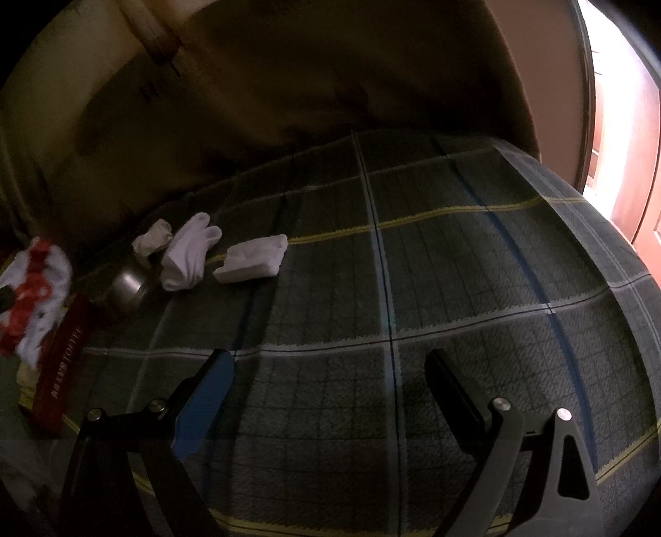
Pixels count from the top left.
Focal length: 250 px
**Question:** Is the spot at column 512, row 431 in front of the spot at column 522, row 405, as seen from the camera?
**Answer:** Yes

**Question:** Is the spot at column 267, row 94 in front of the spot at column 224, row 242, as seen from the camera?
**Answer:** No

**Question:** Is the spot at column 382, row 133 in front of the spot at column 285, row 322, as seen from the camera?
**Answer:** No

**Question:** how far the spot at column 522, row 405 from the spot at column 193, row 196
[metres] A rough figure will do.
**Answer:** 0.54 m

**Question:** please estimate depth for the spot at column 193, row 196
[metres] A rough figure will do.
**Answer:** 0.42 m

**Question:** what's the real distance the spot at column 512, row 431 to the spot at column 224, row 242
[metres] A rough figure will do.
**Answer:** 0.29 m

